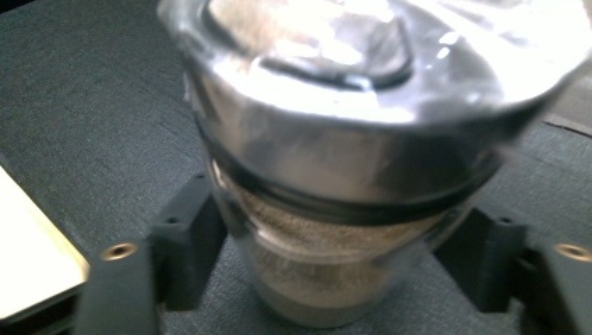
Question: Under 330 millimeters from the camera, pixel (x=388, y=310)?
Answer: yes

